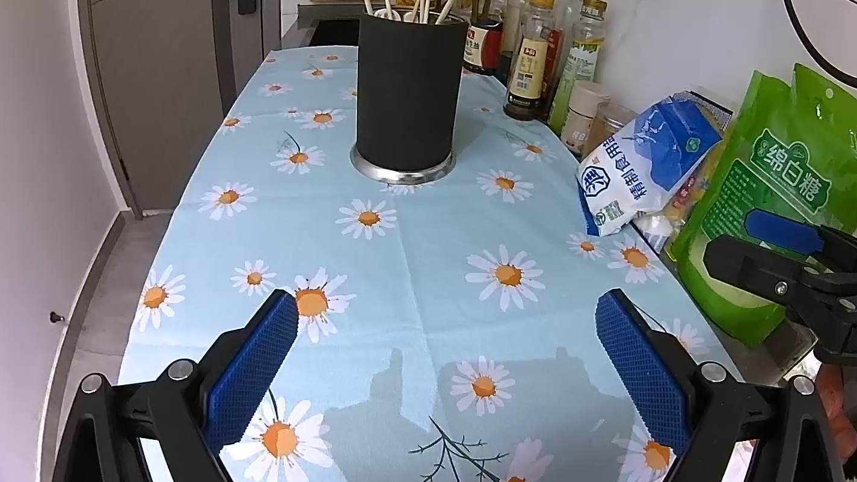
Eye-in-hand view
Question: Is the black utensil holder @ column 405, row 95 too wide for the robot's fingers, which open to 20 centimetres?
(A) Yes (B) No
Answer: B

Question: Is the black utensil holder @ column 405, row 95 to the right of the blue-white salt bag @ column 646, row 163 or to the left of it, in the image?
(A) left (B) right
Answer: A

